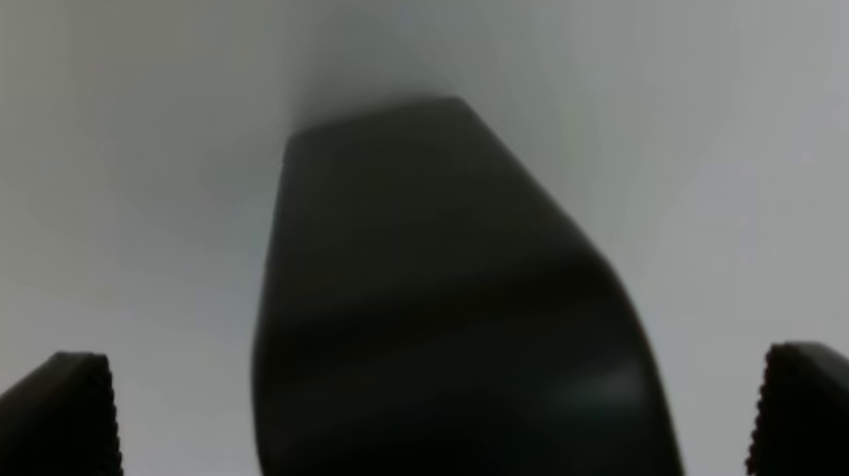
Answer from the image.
Operator: Measure how far the dark green pump bottle at (446, 267) is from the gripper's fingertips.
Robot: about 36 millimetres
